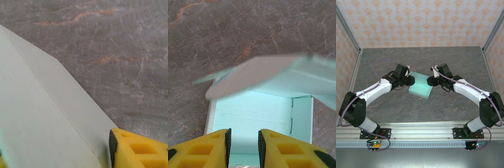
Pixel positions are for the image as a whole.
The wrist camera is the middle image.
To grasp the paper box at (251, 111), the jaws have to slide right.
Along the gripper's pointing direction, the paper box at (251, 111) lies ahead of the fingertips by 111 millimeters.
